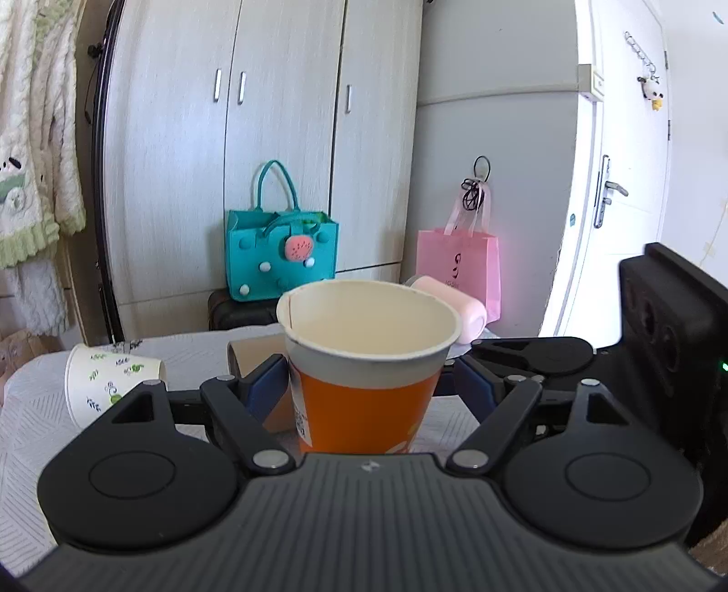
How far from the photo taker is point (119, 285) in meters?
0.77

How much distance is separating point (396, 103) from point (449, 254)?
0.58 meters

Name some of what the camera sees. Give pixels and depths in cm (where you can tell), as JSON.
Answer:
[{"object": "wardrobe", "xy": [282, 136], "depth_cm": 92.4}, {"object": "pink bag", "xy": [460, 268], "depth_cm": 102.4}, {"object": "tan cup", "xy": [254, 355]}, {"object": "pink cup", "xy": [455, 309]}, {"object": "leaf-print cup", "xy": [109, 382], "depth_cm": 18.7}, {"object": "teal bag", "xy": [282, 255], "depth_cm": 83.1}]

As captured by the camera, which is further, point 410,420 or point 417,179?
point 417,179

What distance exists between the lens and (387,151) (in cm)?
116.2

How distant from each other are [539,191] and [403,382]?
34.55 inches

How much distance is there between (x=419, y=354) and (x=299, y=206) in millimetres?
974

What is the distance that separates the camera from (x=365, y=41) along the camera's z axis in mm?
954

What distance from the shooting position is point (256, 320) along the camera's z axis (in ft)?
2.70

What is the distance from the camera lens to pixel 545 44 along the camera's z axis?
0.68 metres

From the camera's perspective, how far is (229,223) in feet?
2.82

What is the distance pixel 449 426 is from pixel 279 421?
0.14m

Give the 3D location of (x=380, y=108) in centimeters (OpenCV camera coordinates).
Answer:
(4.6, -60.5, 108.2)

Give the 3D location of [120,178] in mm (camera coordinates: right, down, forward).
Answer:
(-646, -270, 685)

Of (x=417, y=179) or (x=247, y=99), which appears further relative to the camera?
(x=417, y=179)

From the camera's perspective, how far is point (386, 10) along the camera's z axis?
3.092 feet

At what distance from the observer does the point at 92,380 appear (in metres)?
0.18

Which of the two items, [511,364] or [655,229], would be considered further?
[655,229]
